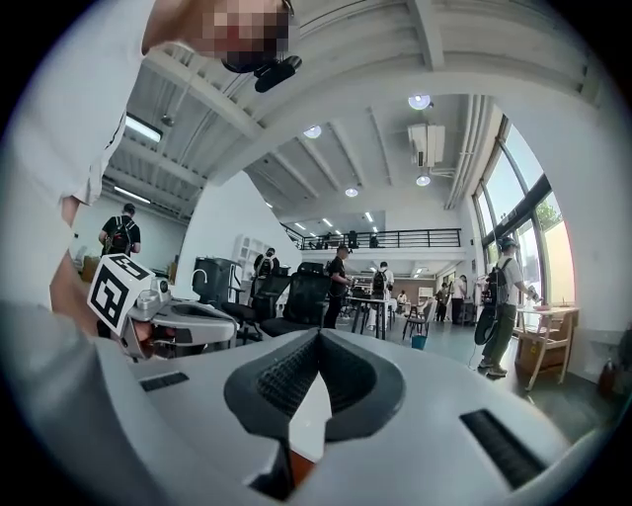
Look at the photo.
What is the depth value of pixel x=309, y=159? About 629.0 cm
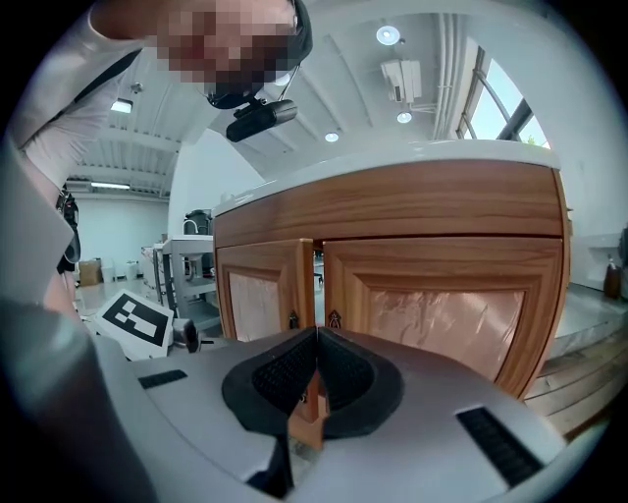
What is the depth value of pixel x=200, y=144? About 272.2 cm
